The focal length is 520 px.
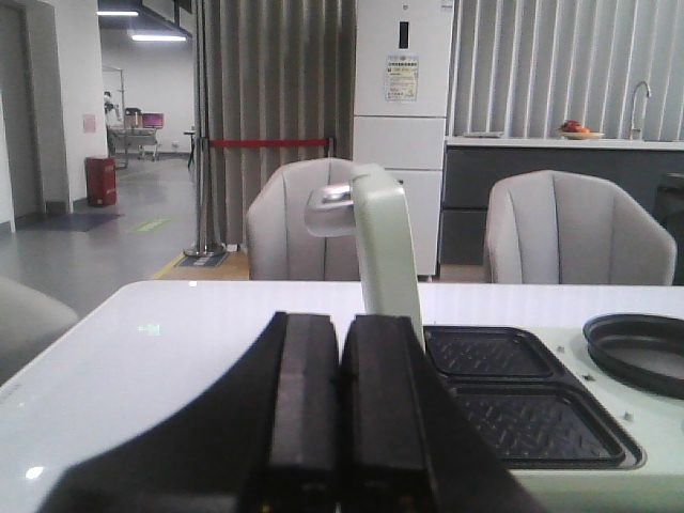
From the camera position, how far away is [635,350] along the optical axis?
0.558m

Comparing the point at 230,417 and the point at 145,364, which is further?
the point at 145,364

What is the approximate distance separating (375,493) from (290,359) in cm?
3.1

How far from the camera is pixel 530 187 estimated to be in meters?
1.420

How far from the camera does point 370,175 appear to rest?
411 mm

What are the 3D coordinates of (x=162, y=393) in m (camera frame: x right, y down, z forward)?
(-0.192, 0.172, 0.562)

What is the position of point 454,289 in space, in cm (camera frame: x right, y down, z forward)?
(19.9, 10.0, 93.2)

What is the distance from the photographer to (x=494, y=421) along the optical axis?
419mm

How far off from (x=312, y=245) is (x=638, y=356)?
1.183 m

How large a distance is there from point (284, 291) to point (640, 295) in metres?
0.615

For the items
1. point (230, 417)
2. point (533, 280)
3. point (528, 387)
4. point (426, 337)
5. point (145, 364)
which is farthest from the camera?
point (533, 280)

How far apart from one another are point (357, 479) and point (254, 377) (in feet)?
0.085

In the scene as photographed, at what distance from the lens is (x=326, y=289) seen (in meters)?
0.916

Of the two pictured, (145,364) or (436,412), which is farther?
(145,364)

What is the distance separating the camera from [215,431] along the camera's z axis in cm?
7.4

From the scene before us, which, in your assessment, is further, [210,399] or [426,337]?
[426,337]

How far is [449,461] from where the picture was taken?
2.85 inches

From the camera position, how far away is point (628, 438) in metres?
0.391

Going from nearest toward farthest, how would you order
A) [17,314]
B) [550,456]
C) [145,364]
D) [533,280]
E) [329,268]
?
[550,456], [145,364], [17,314], [533,280], [329,268]

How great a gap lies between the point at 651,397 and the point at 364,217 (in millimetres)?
318

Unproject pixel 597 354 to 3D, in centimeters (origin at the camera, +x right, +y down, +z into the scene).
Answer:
(24.4, 11.6, 50.6)

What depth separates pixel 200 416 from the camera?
0.253 ft
